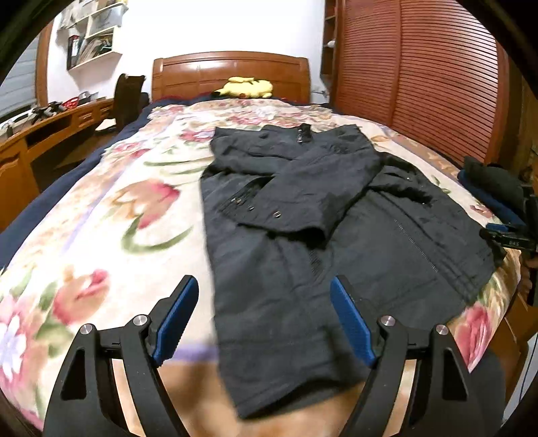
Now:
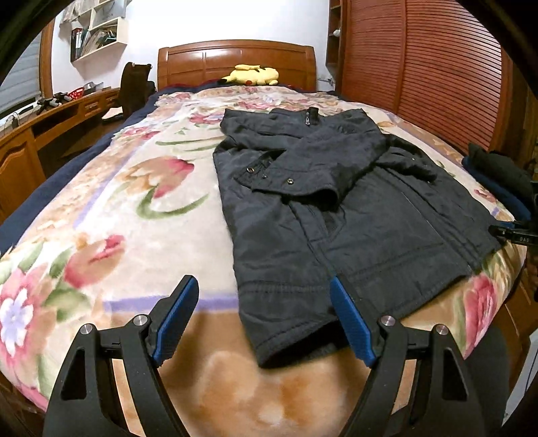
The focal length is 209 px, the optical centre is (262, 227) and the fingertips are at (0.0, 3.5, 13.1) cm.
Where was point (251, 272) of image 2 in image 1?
[229, 329]
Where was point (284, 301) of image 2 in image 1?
[262, 361]
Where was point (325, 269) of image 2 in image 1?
[308, 320]
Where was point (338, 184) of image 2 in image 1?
[326, 218]
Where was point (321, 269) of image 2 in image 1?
[304, 320]
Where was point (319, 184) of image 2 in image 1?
[306, 221]
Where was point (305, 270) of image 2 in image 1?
[287, 324]
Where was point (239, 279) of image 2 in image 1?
[218, 335]
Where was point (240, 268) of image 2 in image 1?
[219, 323]
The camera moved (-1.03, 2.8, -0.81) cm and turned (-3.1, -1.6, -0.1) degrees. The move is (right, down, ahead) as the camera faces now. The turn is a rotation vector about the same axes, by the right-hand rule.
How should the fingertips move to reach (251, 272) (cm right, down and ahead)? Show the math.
Match in image 1: (229, 329)
Lens distortion: too large to triangulate
Depth ≈ 13.7 cm
Right of the camera = (x − centre x) × depth ÷ focal length = (251 − 262) × 13.7 ÷ 209 = -0.7 cm
Down from the camera = (y − centre y) × depth ÷ focal length = (272 − 227) × 13.7 ÷ 209 = 2.9 cm
From the fingertips = (right, down, depth) − fingertips = (-0.7, 2.9, 13.7) − (0.0, 3.5, 13.1) = (-0.7, -0.6, 0.6) cm
Between the fingers? maybe
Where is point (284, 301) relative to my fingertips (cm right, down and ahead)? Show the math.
Match in image 1: (262, 361)
Lens distortion: too large to triangulate
Depth ≈ 12.2 cm
Right of the camera ≈ 1.4 cm
Down from the camera ≈ 4.6 cm
From the fingertips = (right, down, depth) − fingertips = (1.4, 4.6, 12.2) − (0.0, 3.5, 13.1) = (1.4, 1.1, -0.9) cm
Between the fingers? yes
